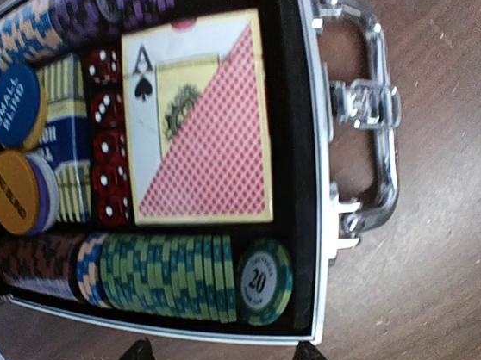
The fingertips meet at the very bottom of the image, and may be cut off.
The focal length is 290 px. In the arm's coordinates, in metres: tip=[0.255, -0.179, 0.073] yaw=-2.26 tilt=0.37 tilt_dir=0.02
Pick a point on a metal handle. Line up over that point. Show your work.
Metal handle: pixel (368, 103)
Where the gripper would land: (236, 323)
Gap right in the image ≈ 0.052 m
Gap up in the image ≈ 0.093 m
Image right, in the arm's axes = (cos(yaw), sin(yaw)) = (cos(-2.26), sin(-2.26)) = (-0.636, -0.772)
Image up, in the arm's axes = (-sin(yaw), cos(yaw)) = (0.772, -0.636)
Move = gap right × image right + gap up × image up = 0.052 × (-0.636, -0.772) + 0.093 × (0.772, -0.636) = (0.039, -0.099) m
New position = tip + move = (0.255, -0.179) + (0.039, -0.099) = (0.294, -0.278) m
Length of the move = √(0.039² + (-0.099)²) = 0.106 m
Already lined up (within 0.02 m)? 0.106 ≥ 0.02, so no
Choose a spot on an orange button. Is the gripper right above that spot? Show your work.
Orange button: pixel (11, 183)
Where the gripper would land: (236, 323)
Gap right in the image ≈ -0.129 m
Gap up in the image ≈ 0.059 m
Image right, in the arm's axes = (cos(yaw), sin(yaw)) = (cos(-2.26), sin(-2.26)) = (-0.636, -0.772)
Image up, in the arm's axes = (-sin(yaw), cos(yaw)) = (0.772, -0.636)
Move = gap right × image right + gap up × image up = -0.129 × (-0.636, -0.772) + 0.059 × (0.772, -0.636) = (0.128, 0.062) m
New position = tip + move = (0.255, -0.179) + (0.128, 0.062) = (0.383, -0.117) m
Length of the move = √(0.128² + 0.062²) = 0.142 m
Lined up (within 0.02 m)? 0.142 ≥ 0.02, so no
